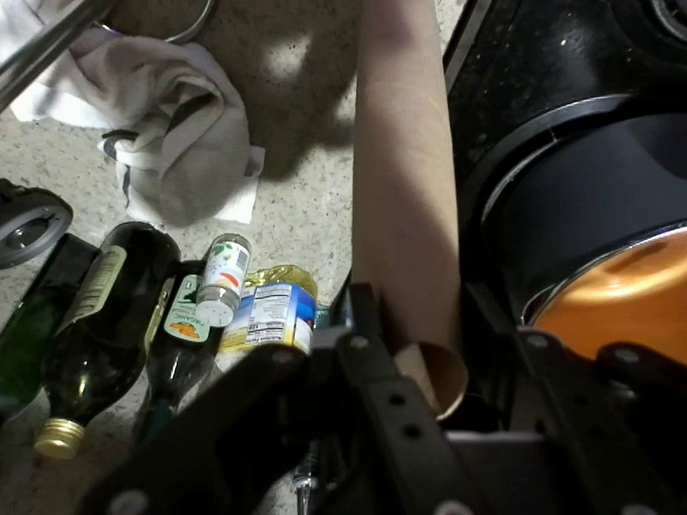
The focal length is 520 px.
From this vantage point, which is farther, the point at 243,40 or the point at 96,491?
the point at 243,40

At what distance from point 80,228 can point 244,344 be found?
23.2 cm

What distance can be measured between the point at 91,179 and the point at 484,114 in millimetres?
393

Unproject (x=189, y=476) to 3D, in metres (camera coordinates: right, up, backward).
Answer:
(-0.025, -0.036, -0.084)

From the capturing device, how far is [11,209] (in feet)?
1.649

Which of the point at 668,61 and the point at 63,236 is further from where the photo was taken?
the point at 63,236

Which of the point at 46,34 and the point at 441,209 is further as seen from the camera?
the point at 46,34

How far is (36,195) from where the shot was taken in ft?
1.718

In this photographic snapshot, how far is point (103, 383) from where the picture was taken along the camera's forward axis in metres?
0.467

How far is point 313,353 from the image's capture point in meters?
0.131

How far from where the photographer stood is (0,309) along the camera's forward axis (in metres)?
0.572

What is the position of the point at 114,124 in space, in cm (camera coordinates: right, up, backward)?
(-19.5, 11.3, -43.7)

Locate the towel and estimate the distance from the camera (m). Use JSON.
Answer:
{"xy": [187, 144], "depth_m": 0.451}

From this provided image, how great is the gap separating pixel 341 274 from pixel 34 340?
1.085ft

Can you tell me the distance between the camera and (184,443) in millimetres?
91

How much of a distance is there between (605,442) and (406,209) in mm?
98

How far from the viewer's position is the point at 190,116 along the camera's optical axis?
44.5 centimetres

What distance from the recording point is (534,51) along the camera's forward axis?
1.306ft
